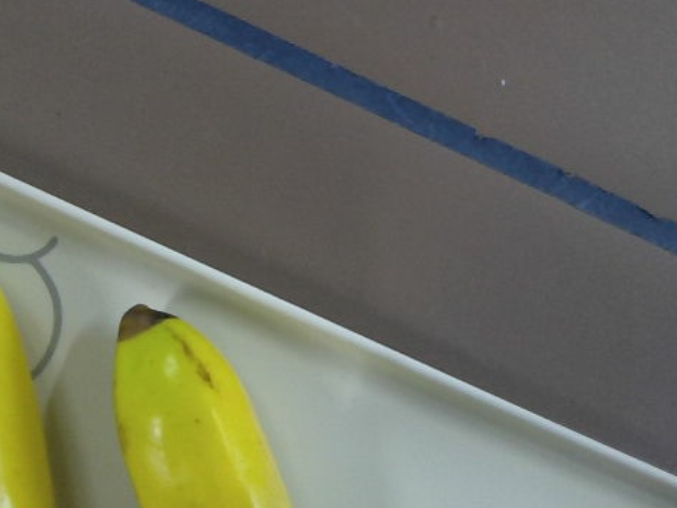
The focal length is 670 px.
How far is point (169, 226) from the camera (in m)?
0.211
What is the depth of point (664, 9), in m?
0.235
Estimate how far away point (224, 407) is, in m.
0.178
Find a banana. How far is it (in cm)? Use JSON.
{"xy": [191, 437], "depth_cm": 17.5}
